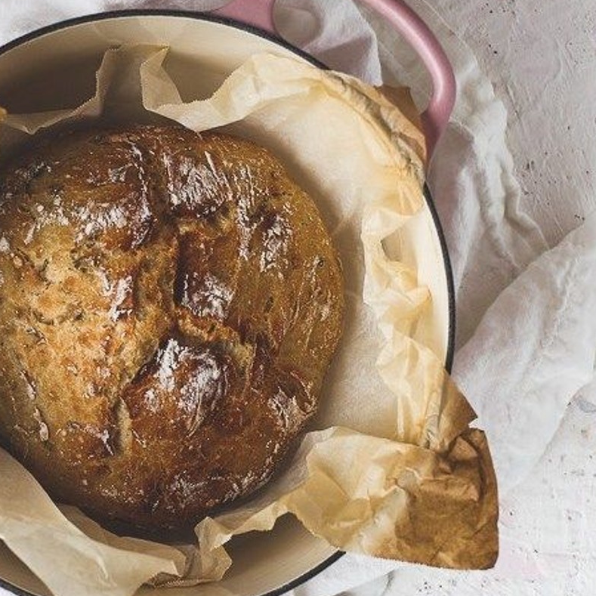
> depth from camera for the crusty bread
In m, please. No need to be exact.
~0.73 m
> I want to know how far the pink dutch oven is from the camera. In m, please. No need to be exact.
~0.78 m
> For this image, determine the depth of the parchment paper near (372, 381). In m, please. No need to be exact.
~0.79 m
> Pick the nearer of the spot at (513, 546) and the spot at (209, 22).
the spot at (209, 22)
> Distance, the crusty bread near (143, 319) to the parchment paper near (372, 381), in m? No need to be exact.
~0.12 m
> I want to know how far the spot at (493, 270) is from the camera. In m, please. No need to be exact.
~0.83 m
> Checking: how far is the spot at (369, 579) from my camera right now, in m? No need to be exact.
~0.82 m
